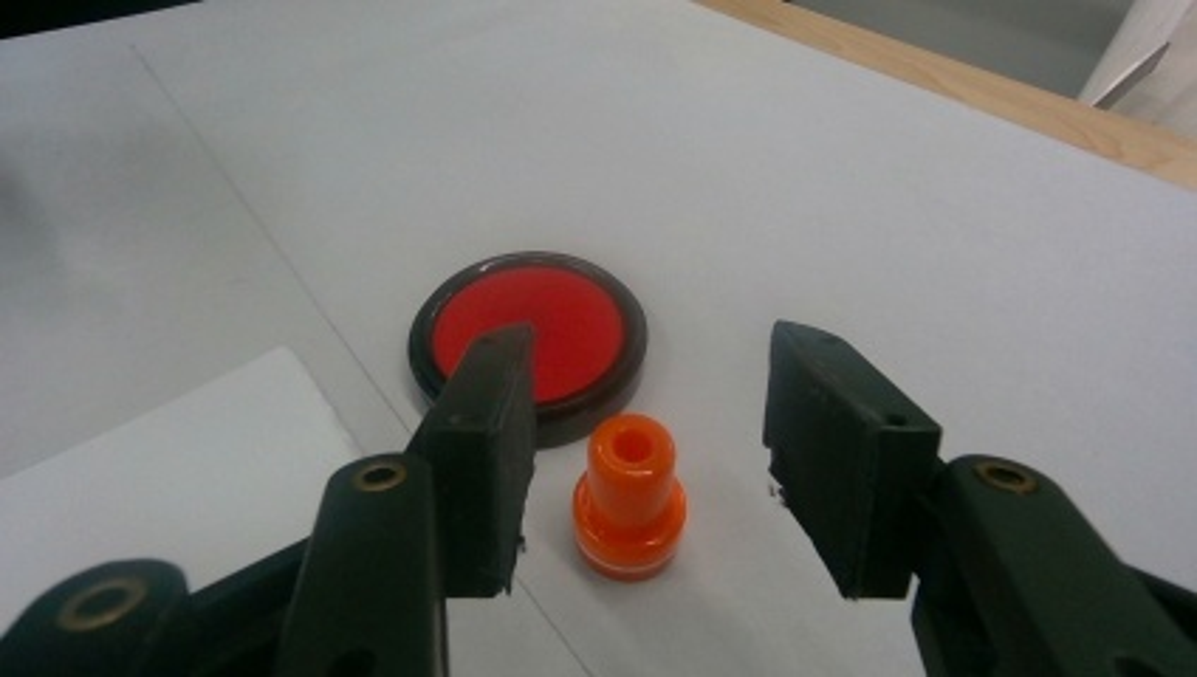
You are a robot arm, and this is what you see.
**Question:** I need the width of the small orange bottle at <630, 495>.
**Answer:** 2.5 centimeters

**Question:** I want to know how far the small orange bottle at <630, 495> is from the camera.
**Answer:** 12.4 centimeters

**Question:** Compute the norm of the vector from the red disc at <546, 297> to the small orange bottle at <630, 495>.
**Answer:** 8.2 centimeters

